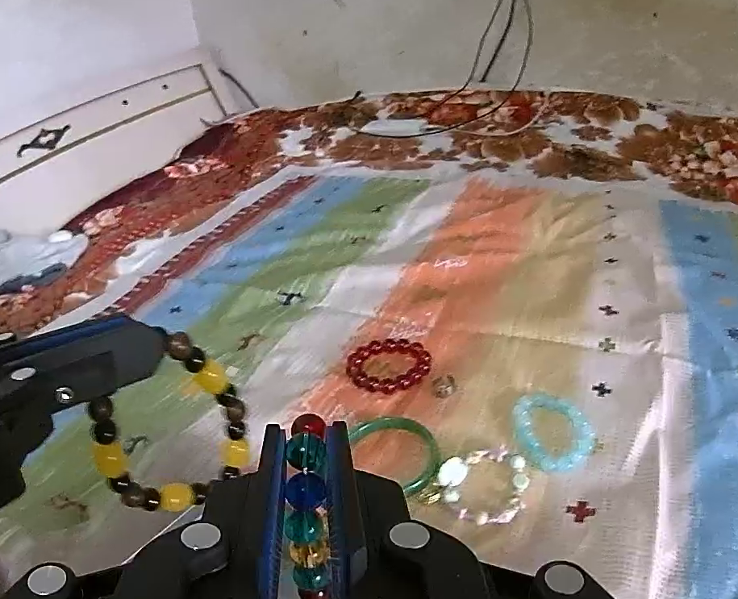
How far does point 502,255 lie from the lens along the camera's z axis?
58.4 centimetres

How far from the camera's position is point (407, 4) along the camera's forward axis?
1.053m

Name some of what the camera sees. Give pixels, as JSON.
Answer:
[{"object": "turquoise bracelet", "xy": [553, 434]}, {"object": "red bracelet", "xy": [388, 365]}, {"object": "clear bead bracelet", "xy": [485, 482]}, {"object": "multicolour bead bracelet", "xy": [309, 522]}, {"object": "green bangle", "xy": [396, 442]}]

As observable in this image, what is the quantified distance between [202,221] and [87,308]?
27.7 cm

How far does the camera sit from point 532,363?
412 mm

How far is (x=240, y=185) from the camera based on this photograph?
95.8 cm

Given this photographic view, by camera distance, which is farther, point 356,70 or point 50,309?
point 356,70

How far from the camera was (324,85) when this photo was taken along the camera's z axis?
4.172 ft

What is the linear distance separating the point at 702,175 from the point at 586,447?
0.686 m

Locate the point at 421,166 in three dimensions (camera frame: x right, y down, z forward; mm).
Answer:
(100, -247, 901)

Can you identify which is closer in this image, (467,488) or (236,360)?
(467,488)

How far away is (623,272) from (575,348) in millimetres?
159

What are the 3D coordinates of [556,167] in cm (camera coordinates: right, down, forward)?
(33.7, -23.6, 82.3)

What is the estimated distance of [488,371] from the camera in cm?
41.1

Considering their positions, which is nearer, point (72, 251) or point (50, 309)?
point (50, 309)

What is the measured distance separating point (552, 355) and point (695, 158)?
66.8 centimetres

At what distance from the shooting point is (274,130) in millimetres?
1185

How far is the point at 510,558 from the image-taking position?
0.260 meters
